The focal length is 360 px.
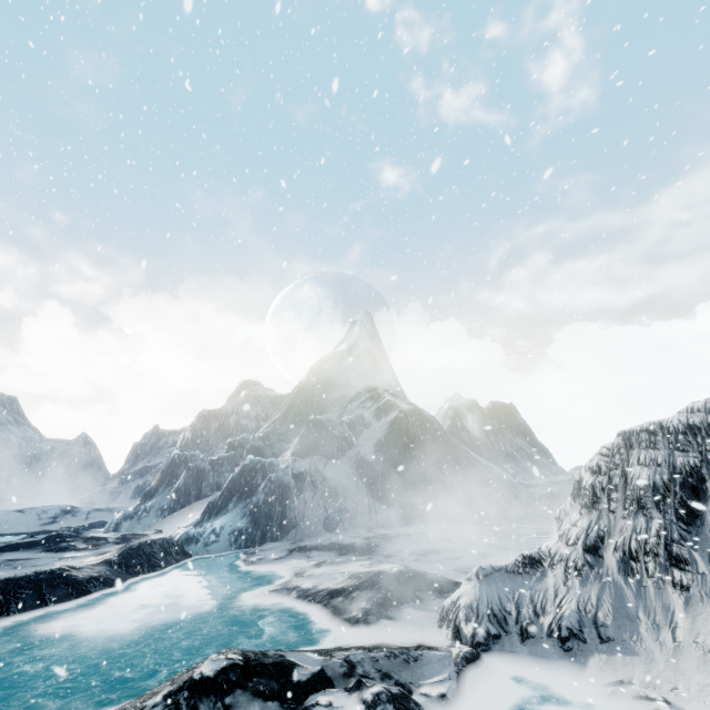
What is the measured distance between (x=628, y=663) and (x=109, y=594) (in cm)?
1683

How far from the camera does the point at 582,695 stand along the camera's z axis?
6.14 metres

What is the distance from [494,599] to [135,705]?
747 centimetres

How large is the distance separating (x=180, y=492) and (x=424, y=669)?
3396 centimetres

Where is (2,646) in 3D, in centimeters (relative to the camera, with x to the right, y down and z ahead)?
(-943, 779, 950)

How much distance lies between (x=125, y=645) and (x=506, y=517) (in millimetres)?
26112

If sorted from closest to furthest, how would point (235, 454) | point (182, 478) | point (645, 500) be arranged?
point (645, 500), point (182, 478), point (235, 454)

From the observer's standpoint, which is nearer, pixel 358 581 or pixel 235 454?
pixel 358 581

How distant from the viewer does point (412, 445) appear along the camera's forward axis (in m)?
32.5

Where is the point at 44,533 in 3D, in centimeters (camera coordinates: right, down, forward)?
(-2904, 1668, 3325)

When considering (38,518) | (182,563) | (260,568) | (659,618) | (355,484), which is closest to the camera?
(659,618)

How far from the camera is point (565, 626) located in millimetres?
7402

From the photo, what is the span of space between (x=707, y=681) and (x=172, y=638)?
1172 centimetres

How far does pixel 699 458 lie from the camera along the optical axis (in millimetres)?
8688

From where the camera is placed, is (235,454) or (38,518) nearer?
(235,454)

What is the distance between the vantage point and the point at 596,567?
8.48 meters

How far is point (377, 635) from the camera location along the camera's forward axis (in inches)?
342

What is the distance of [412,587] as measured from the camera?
10.9 metres

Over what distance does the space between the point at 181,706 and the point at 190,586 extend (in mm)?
12461

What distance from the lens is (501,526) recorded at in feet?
86.9

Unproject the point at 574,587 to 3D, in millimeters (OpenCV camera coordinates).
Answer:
(5150, 5463, 8344)

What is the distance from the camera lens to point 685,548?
25.2 feet
